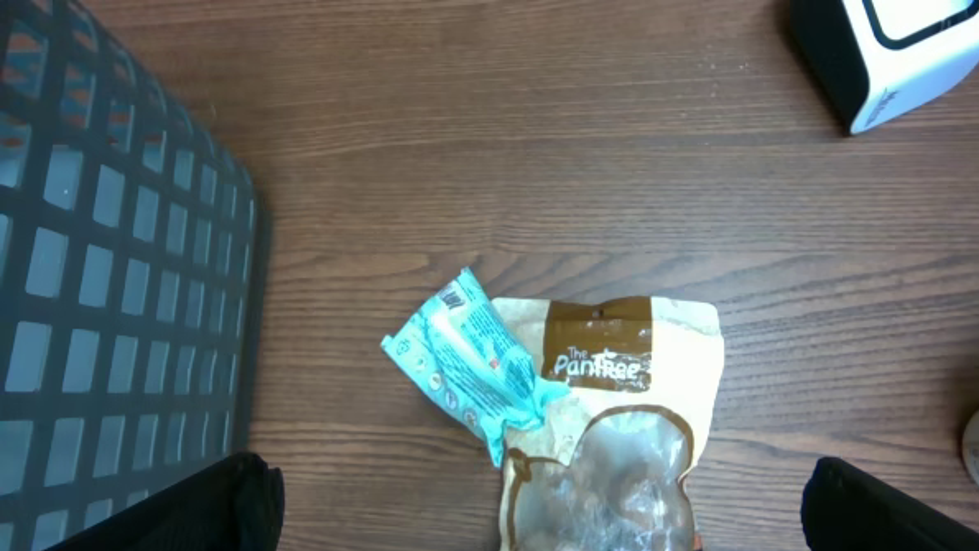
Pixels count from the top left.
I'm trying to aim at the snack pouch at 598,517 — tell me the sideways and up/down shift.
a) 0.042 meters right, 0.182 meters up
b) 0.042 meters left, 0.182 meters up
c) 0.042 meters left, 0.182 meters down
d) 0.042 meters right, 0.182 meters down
d)

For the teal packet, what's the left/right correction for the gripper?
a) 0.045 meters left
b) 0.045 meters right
a)

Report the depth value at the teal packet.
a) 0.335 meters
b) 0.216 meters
a)

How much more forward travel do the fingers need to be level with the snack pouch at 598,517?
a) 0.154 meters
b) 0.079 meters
a)

